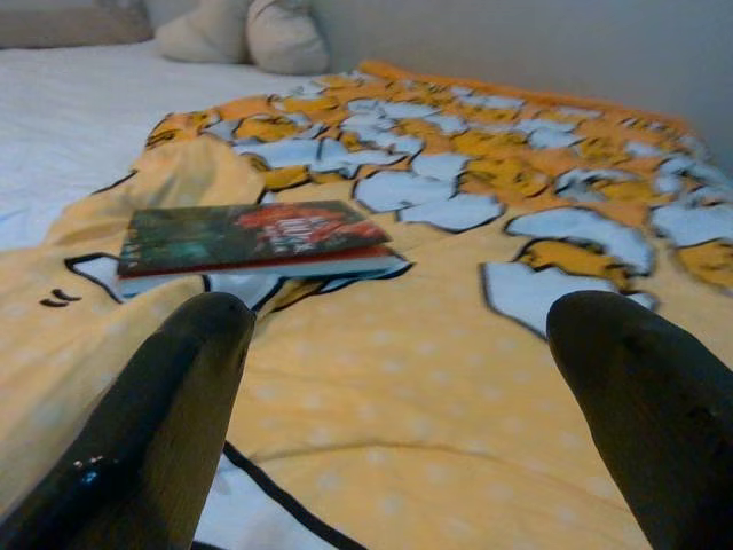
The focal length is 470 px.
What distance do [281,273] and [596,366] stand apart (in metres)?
0.269

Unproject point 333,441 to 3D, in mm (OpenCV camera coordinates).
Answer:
(-16, 85, 233)

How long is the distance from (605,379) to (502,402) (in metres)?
0.188

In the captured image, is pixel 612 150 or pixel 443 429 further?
pixel 612 150

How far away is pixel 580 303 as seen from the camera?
0.309 feet

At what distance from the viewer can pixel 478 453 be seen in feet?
0.762

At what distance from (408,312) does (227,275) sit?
0.415 ft

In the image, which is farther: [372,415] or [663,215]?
[663,215]

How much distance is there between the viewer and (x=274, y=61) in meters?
1.145

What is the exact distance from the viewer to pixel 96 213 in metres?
0.387

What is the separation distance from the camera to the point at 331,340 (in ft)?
0.975

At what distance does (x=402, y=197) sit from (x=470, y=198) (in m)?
0.078

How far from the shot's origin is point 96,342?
232mm

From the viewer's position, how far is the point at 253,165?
1.797 ft

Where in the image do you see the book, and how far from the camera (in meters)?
(246, 238), 0.360 meters

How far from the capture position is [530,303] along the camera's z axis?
13.64 inches

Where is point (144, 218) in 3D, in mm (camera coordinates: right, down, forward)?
(-187, -45, 390)
